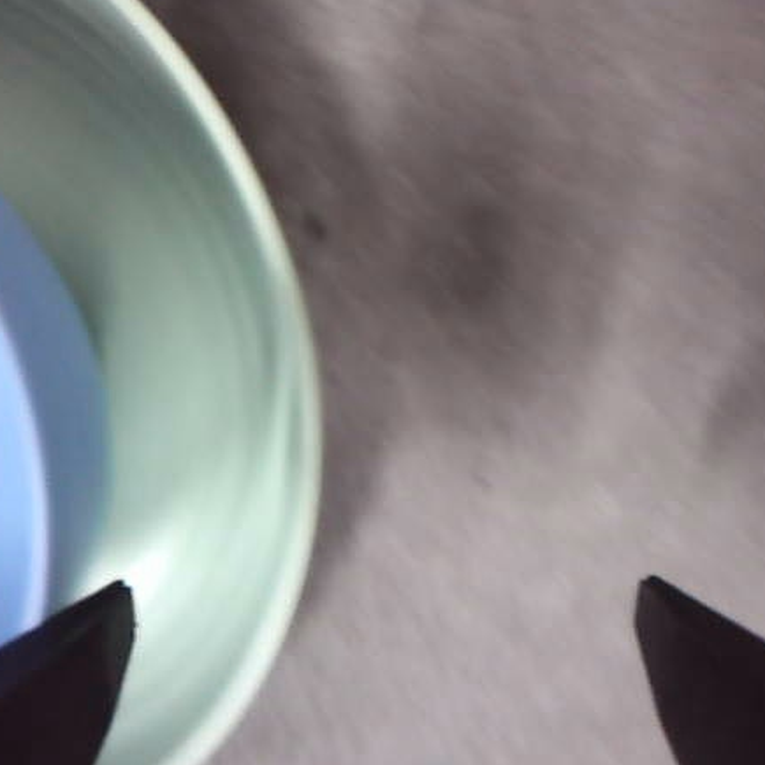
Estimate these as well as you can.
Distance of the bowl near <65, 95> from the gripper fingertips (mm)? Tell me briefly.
It's 123 mm.
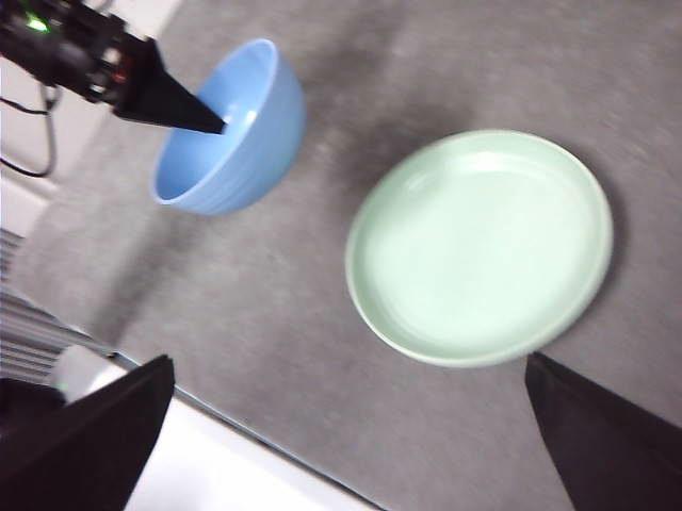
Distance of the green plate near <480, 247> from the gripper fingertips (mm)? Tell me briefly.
It's 284 mm.
